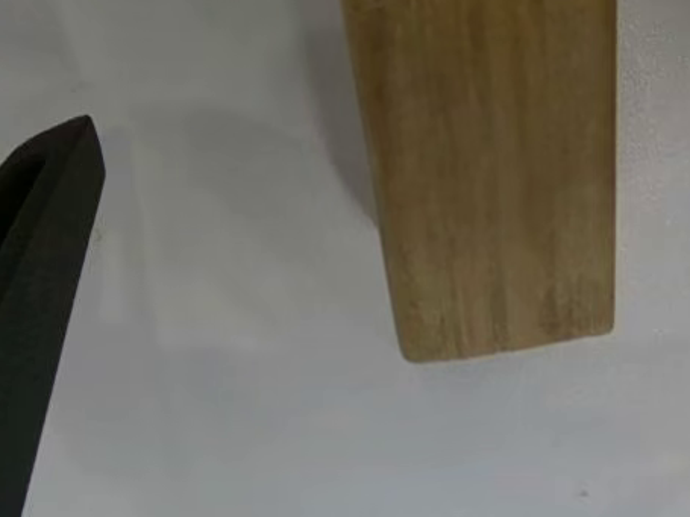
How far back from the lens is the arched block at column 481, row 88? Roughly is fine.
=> It's 105 millimetres away.
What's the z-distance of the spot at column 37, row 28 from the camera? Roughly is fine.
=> It's roughly 133 millimetres from the lens.
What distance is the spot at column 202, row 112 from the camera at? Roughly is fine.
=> It's about 142 millimetres away.
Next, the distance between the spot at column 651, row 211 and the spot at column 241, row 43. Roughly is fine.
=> Just about 72 millimetres.
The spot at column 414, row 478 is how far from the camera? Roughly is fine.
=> I'd say 196 millimetres.
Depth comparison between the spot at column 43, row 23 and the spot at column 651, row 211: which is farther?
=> The spot at column 651, row 211 is the more distant one.
